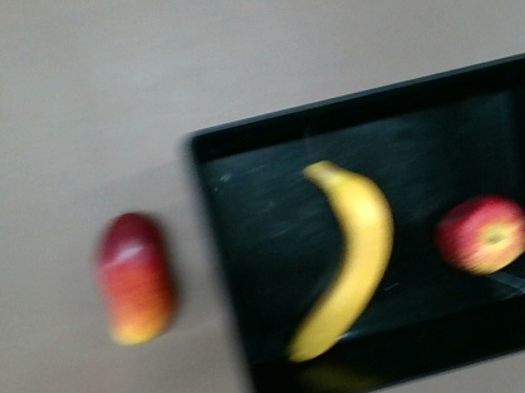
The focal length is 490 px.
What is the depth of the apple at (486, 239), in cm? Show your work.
Physical span ~ 6.8 cm
Edge pixels: (465, 203), (503, 268)
Apparent span = sqrt((503 - 465)**2 + (268 - 203)**2) = 75 px
Distance = focal length * physical span / apparent span = 490 * 6.8 / 75 = 44.4 cm
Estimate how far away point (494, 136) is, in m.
0.479
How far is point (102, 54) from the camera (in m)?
0.436
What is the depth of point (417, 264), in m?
0.498
